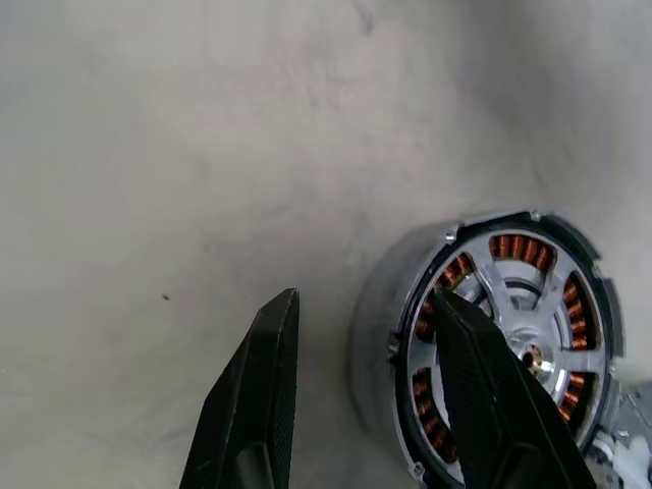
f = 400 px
Question: From where this photo was taken, how far away is the motor housing at <526, 335>? Use cm.
Answer: Approximately 10.9 cm.

Question: How far back from the lens is the spot at <437, 470>? Use cm.
Answer: Approximately 10.0 cm.

Question: Which is closer to the camera if you compare the spot at <179, 274> and the spot at <577, 106>?
Answer: The spot at <179, 274>.

Question: Check whether the distance from the camera to the spot at <442, 263> is below 4.8 cm. (yes/no)
Answer: No.

Question: The spot at <416, 361> or the spot at <384, 26>, which one's closer?
Answer: The spot at <416, 361>.

Question: What's the depth to the spot at <502, 224>? Use cm.
Answer: Approximately 11.6 cm.

Question: Could you tell me how far apart the motor housing at <526, 335> and the spot at <437, 470> really are? Use cm.
Answer: Approximately 4.3 cm.

